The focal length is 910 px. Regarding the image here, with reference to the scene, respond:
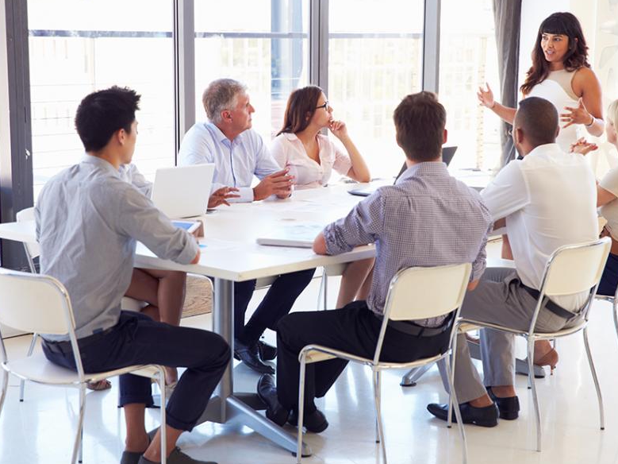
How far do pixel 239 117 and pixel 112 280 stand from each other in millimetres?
1599

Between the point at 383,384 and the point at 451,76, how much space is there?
3509mm

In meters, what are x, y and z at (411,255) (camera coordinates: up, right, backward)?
(-0.07, 0.32, -2.79)

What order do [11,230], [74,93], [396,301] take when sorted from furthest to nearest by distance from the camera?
1. [74,93]
2. [11,230]
3. [396,301]

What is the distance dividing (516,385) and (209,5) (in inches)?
107

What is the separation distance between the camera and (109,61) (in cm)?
474

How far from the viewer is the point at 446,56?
6.72m

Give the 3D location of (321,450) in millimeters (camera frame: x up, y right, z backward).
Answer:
(-761, 44, -3163)

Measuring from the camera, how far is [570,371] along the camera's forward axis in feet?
13.3

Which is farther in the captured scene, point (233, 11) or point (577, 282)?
point (233, 11)

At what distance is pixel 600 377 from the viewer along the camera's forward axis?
3.98 meters

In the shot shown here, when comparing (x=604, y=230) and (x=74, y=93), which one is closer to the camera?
(x=604, y=230)

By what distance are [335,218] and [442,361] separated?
27.0 inches

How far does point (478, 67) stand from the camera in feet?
22.7

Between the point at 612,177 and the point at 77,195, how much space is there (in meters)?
2.24

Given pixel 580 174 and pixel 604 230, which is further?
pixel 604 230

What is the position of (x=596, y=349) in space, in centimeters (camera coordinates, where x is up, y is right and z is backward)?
(-56, 139, -437)

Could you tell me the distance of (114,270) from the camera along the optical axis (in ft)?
8.68

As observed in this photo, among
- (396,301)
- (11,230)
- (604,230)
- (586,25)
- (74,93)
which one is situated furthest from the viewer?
(586,25)

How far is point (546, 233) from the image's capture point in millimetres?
3251

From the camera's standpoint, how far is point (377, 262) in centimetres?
289

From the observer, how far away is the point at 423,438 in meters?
3.29

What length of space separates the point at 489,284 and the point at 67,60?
2.46 metres
